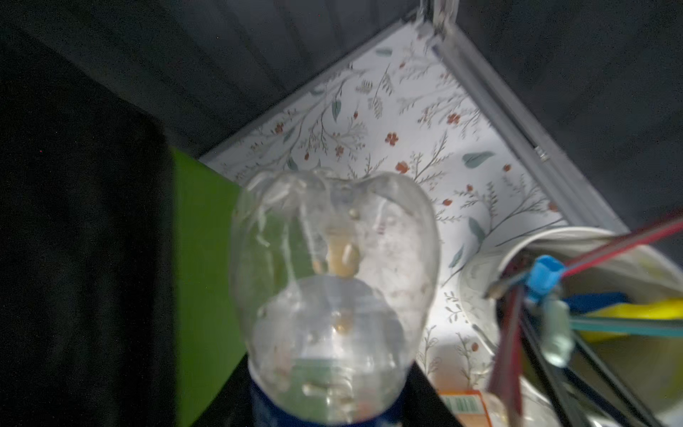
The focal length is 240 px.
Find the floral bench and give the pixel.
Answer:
(425, 122)

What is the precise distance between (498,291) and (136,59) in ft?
1.349

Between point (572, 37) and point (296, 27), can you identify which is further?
point (296, 27)

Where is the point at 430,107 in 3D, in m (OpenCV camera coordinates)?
(0.127, -0.118, 0.301)

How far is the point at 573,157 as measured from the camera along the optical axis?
26.5 centimetres

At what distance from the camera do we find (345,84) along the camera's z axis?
13.77 inches

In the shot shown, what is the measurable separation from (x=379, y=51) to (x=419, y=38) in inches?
2.14

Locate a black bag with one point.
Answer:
(74, 240)

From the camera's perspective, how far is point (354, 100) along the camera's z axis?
13.35 inches

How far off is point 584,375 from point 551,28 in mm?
270

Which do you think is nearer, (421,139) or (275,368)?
(275,368)

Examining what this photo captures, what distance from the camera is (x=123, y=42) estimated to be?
0.259m

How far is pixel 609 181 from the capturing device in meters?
0.239

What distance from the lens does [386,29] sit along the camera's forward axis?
356 mm

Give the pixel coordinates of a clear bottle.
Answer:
[333,266]

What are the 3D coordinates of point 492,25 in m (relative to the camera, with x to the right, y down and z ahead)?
(0.200, -0.210, 0.292)

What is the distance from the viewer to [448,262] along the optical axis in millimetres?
258

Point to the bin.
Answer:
(206, 259)

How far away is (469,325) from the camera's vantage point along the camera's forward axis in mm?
239

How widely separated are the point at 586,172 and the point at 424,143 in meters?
0.170

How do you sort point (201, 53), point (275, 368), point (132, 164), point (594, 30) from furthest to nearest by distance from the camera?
point (201, 53) > point (594, 30) > point (132, 164) > point (275, 368)
